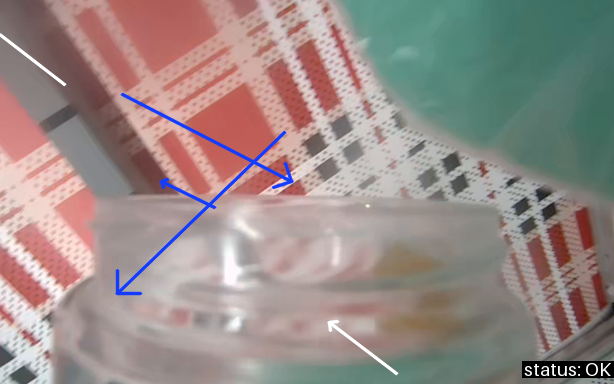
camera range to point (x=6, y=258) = 35.3 cm
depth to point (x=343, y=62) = 40.1 cm
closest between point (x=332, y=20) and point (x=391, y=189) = Point (x=332, y=20)
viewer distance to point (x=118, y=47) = 33.2 cm
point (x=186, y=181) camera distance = 38.4 cm
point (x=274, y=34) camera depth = 37.2 cm
